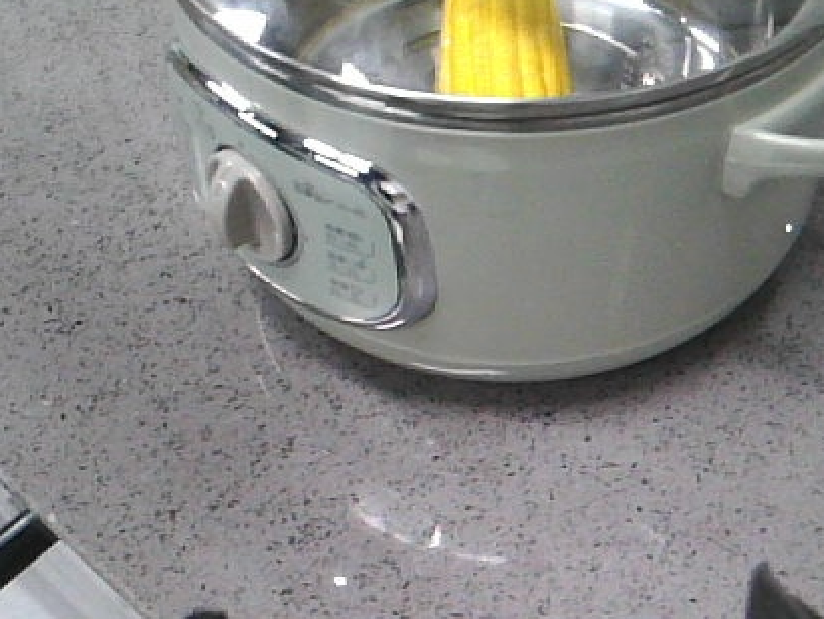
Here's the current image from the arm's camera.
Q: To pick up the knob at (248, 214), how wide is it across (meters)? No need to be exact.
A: 0.04 meters
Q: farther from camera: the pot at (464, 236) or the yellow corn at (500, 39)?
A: The yellow corn
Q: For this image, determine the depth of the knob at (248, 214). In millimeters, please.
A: 325 millimeters
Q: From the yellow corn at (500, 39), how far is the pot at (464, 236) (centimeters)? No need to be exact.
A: 10 centimeters
